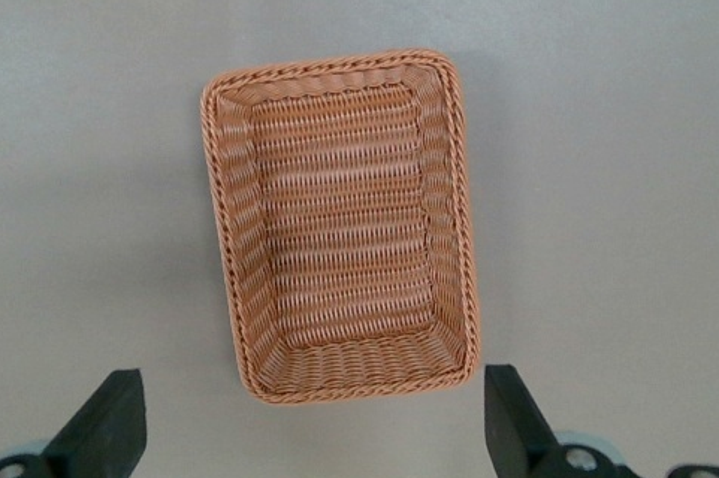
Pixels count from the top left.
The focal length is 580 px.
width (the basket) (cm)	24.2
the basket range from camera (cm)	60.8
